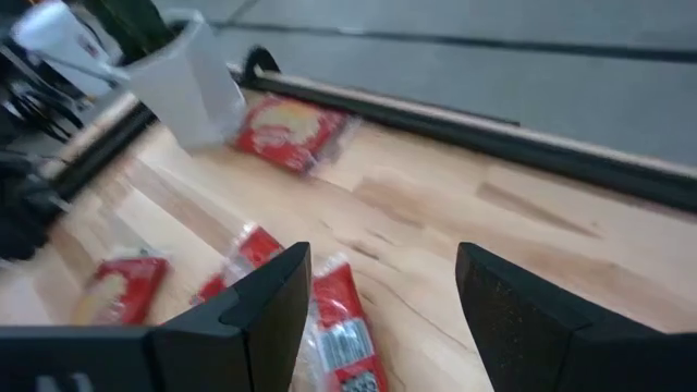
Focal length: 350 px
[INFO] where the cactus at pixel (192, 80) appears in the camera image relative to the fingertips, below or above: above
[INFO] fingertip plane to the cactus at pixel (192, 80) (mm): 372
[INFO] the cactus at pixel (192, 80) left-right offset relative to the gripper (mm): 215 to the left
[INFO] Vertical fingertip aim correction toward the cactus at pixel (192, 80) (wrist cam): up
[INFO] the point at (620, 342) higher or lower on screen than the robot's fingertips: lower
